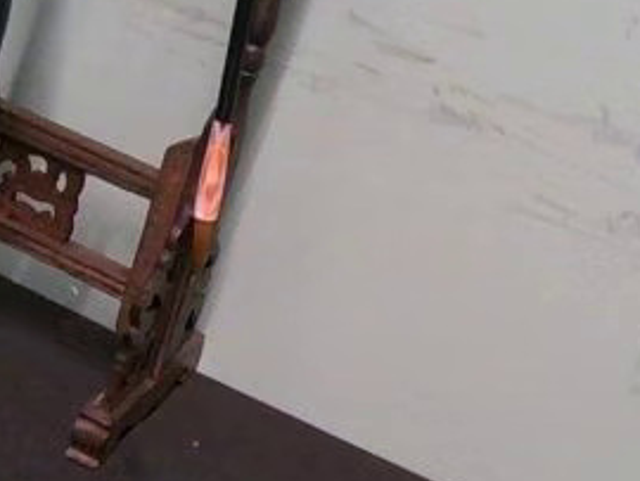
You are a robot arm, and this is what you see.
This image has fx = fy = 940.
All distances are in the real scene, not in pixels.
[INFO] the point at (254,155) to the point at (93,347) dist: 11.9 cm
[INFO] larger camera distance the point at (93,347) or the point at (610,174): The point at (93,347)
[INFO] the point at (553,325) observed depth: 39.1 cm
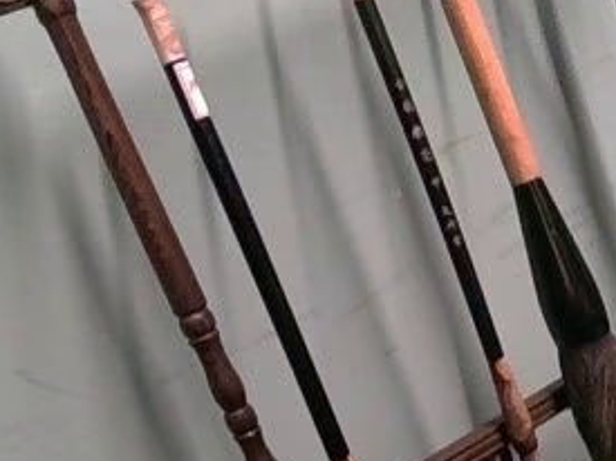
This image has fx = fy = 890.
[INFO] the point at (601,95) to the point at (422,332) dist: 19.4 cm
[INFO] larger camera distance the point at (558,457) or the point at (603,403): The point at (558,457)
[INFO] the point at (422,332) observed depth: 50.1 cm
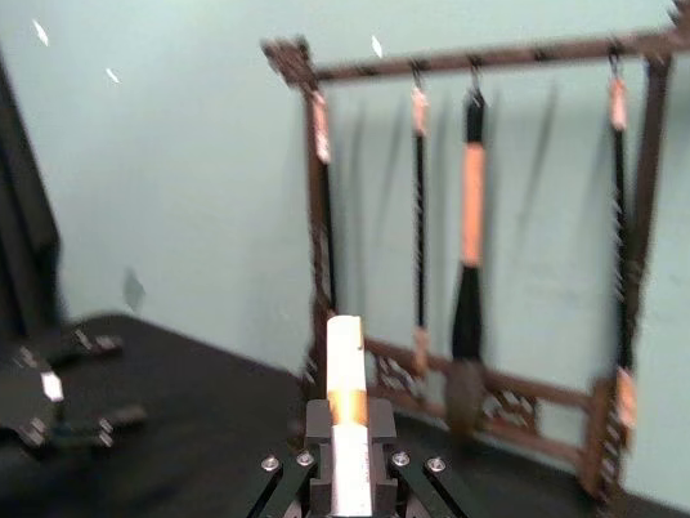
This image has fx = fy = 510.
[INFO] the point at (541,460) to the point at (308,285) dist: 28.6 cm
[INFO] larger camera distance the point at (308,285) or the point at (314,231): The point at (308,285)
[INFO] the point at (491,242) observed depth: 42.4 cm
